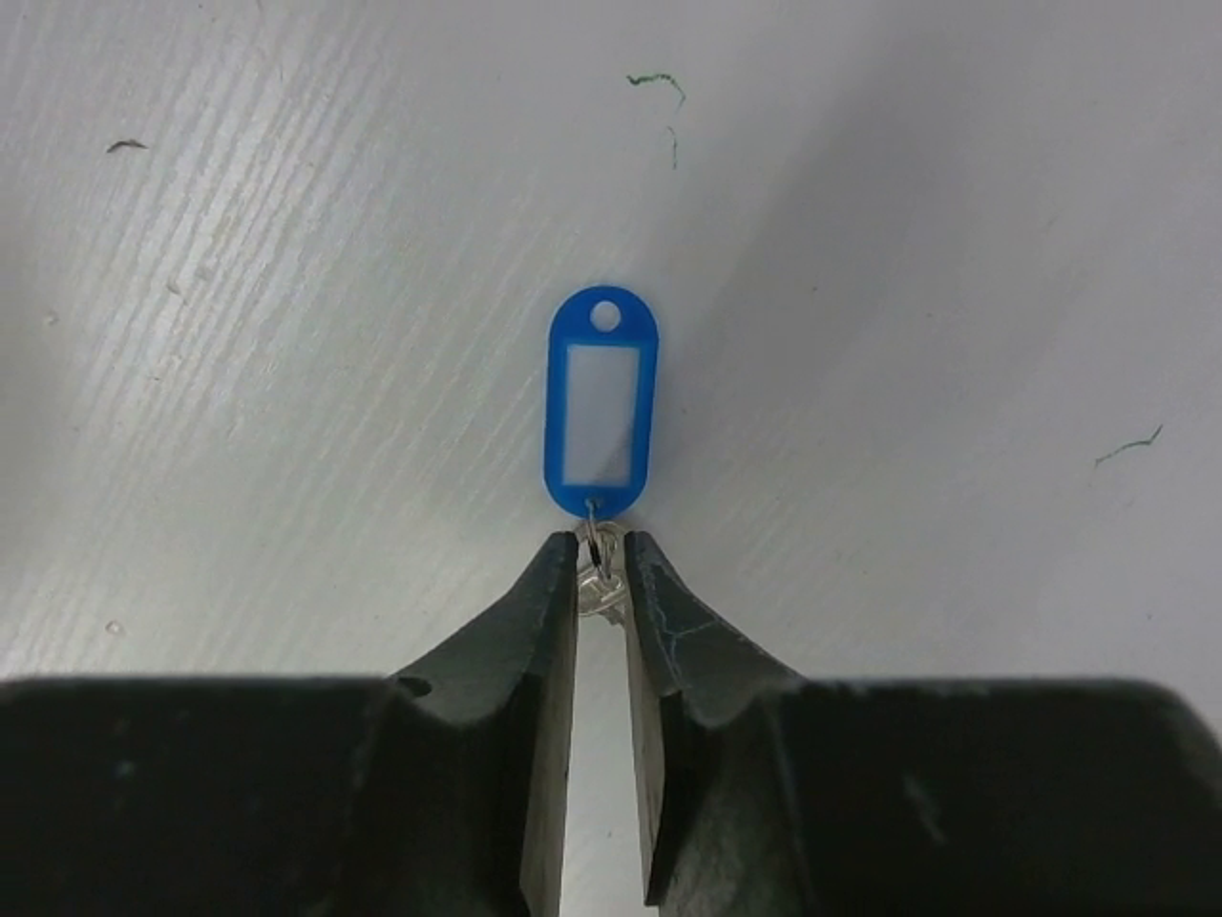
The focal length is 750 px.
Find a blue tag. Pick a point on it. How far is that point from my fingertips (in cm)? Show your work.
Where the fingertips would meet: at (601, 545), depth ≈ 14.9 cm
Blue tag: at (604, 333), depth ≈ 15.0 cm
Forward = object depth − fingertip depth = 15.0 − 14.9 = 0.1 cm
Right of the fingertips ≈ 0.0 cm
Down from the fingertips ≈ -4.2 cm
Straight-line distance = √(forward² + right² + down²) = √(0.1² + 0.0² + (-4.2)²) = 4.2 cm
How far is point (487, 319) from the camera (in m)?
0.147
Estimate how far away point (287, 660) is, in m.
0.168
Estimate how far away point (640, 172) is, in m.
0.141
